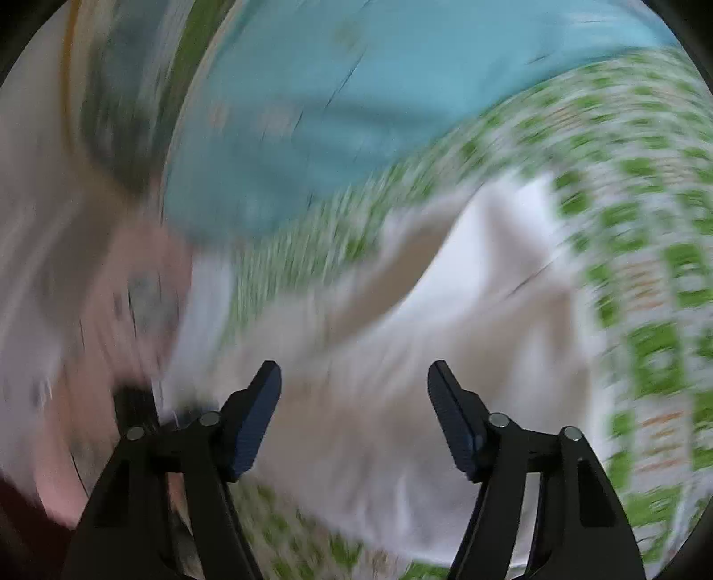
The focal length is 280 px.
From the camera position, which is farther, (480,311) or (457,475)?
(480,311)

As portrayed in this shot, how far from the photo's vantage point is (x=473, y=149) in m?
0.259

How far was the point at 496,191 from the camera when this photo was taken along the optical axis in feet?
0.732

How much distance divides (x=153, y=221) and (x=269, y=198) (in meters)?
0.568

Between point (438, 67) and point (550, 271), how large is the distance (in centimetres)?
27.7

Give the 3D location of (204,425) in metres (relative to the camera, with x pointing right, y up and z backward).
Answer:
(-0.049, -0.043, -0.073)

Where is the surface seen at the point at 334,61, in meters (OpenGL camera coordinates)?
(-0.025, 0.310, -0.268)

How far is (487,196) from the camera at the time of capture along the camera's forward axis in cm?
23.1

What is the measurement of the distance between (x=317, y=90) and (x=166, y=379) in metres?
0.859

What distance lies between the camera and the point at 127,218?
685 mm

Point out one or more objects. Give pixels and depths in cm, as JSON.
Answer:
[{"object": "white garment", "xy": [468, 289], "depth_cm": 21.6}]

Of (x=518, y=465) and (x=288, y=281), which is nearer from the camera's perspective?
(x=518, y=465)

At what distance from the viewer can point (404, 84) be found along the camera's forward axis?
27.1 cm

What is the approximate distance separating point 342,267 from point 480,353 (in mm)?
250

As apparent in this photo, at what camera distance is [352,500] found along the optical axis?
0.178 metres

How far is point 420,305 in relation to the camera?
25.4 centimetres

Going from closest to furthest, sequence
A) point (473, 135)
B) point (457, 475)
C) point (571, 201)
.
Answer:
point (457, 475) → point (571, 201) → point (473, 135)

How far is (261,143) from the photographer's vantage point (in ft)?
1.346
